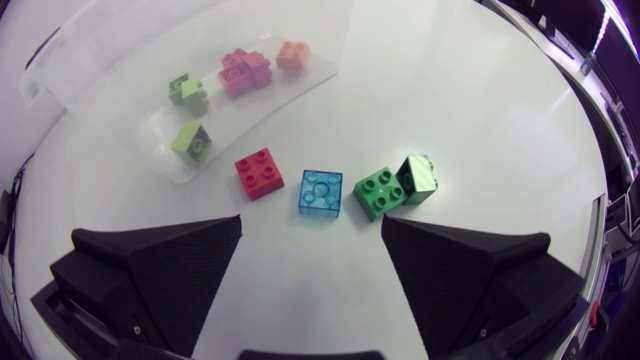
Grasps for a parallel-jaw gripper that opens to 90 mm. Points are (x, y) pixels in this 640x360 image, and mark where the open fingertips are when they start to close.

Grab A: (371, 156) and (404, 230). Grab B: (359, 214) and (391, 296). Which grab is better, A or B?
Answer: A

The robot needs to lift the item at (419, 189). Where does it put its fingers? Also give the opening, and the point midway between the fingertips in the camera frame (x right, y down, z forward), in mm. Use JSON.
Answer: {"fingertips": [[380, 161], [405, 219]], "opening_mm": 55, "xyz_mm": [69, 22, 181]}

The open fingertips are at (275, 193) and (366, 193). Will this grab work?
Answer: No

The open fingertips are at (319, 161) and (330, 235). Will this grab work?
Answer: Yes

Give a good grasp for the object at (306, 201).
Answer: [[296, 161], [351, 234]]

